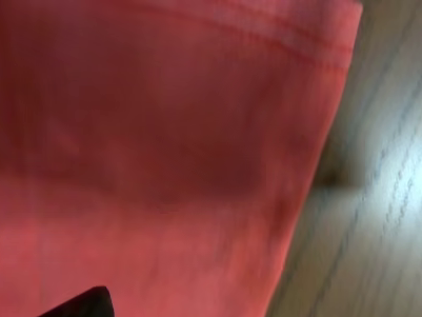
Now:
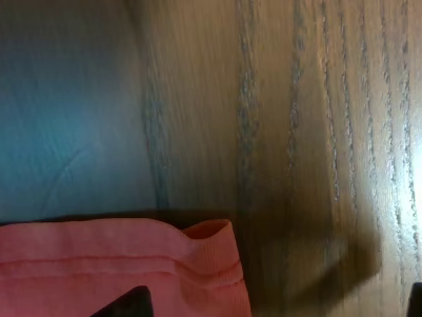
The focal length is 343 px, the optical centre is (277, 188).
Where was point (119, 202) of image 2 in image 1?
out of view
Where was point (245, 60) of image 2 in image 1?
out of view
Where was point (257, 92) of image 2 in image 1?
out of view
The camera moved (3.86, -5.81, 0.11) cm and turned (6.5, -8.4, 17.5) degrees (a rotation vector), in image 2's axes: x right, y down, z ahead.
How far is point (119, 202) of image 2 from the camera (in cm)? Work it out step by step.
In image 1: out of view, so can't triangulate
Depth ≈ 10.4 cm
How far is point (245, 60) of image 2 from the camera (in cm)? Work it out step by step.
In image 1: out of view, so can't triangulate
Depth ≈ 9.1 cm
